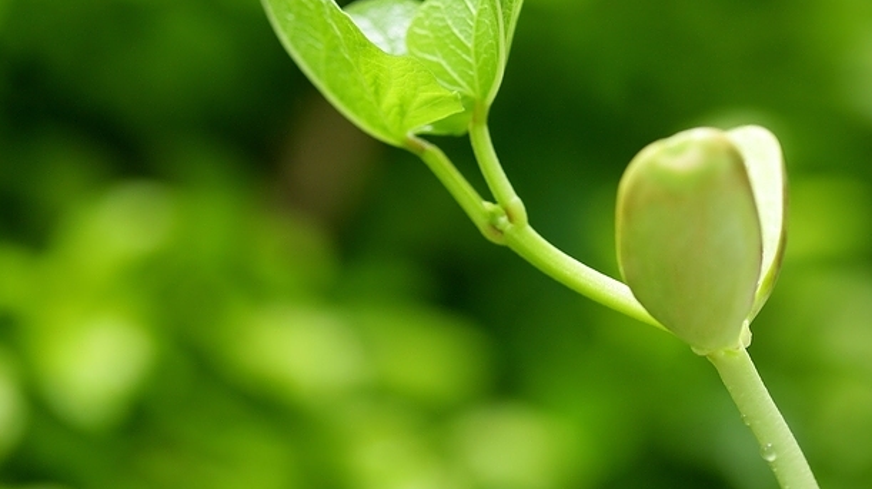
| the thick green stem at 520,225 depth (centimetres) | 15 |
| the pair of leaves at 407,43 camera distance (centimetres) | 17 |
